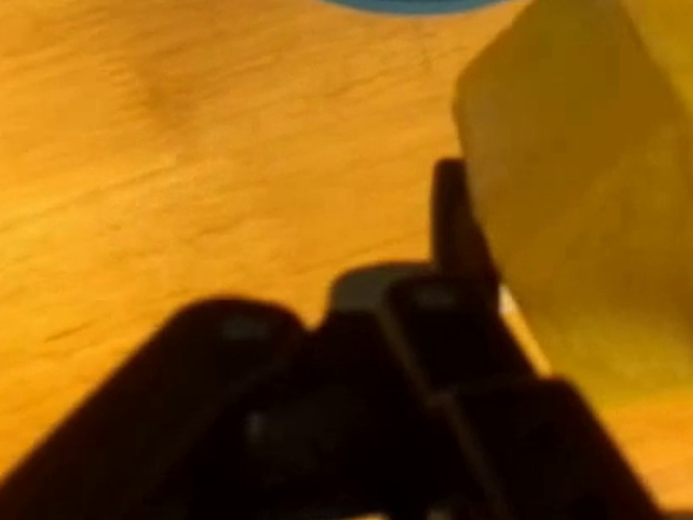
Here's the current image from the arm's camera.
Is the camera closer to pixel x=183, y=94 than to pixel x=571, y=294?
=> no
What depth would a depth sensor at the camera report for pixel x=108, y=502 in m? Answer in a sentence.
=> Pixel x=108, y=502 appears at a camera distance of 0.097 m.
How far is pixel x=505, y=443 away from pixel x=183, y=94 in m? Answer in a sentence.
=> The 3D distance between pixel x=505, y=443 and pixel x=183, y=94 comes to 0.201 m.
What's the depth of pixel x=505, y=443 in this frame in m? Answer in a sentence.
=> Pixel x=505, y=443 has a depth from the camera of 0.095 m.
Using depth, how far is pixel x=514, y=61 from pixel x=108, y=502 in m? Tell me briefly.
=> Straight-line distance, pixel x=514, y=61 to pixel x=108, y=502: 0.076 m.
